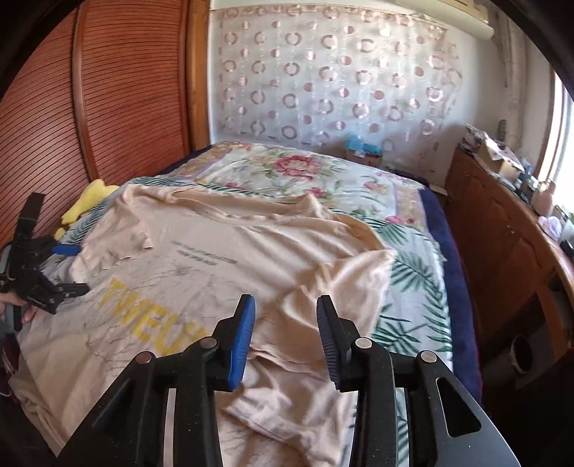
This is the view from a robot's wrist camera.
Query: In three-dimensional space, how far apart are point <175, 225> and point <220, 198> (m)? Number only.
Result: 0.088
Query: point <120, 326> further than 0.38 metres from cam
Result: no
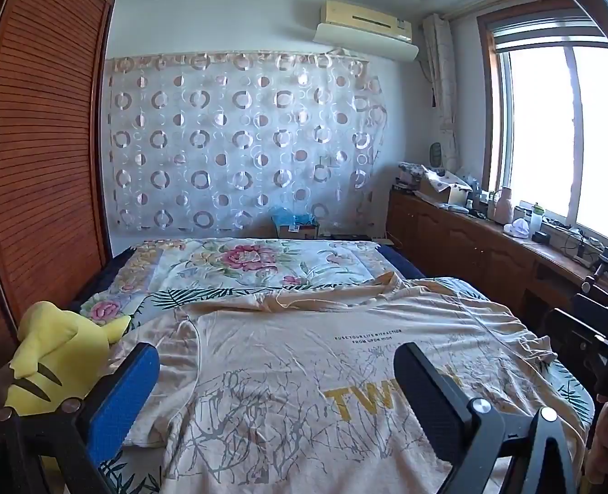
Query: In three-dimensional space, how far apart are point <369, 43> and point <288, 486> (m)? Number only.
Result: 2.398
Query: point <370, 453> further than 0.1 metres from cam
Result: yes
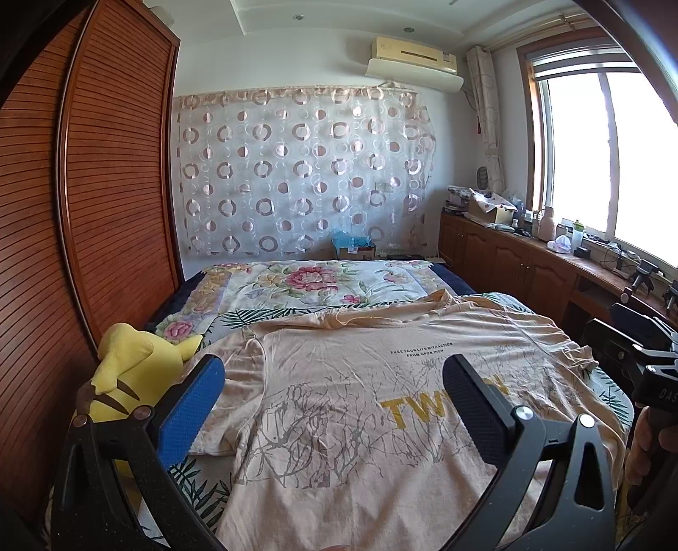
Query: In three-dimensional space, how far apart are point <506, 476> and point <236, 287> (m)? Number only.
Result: 1.223
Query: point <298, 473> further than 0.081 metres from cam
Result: yes
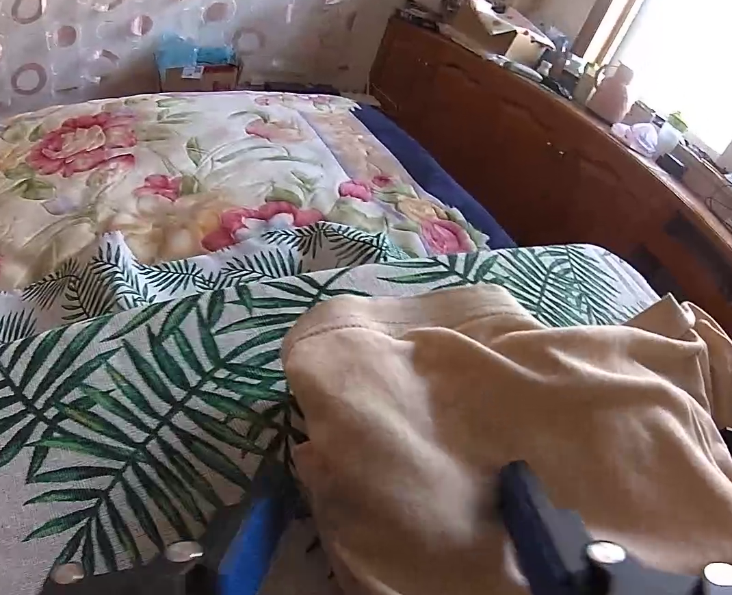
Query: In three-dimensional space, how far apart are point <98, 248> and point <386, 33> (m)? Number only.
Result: 1.754
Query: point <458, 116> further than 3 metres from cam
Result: no
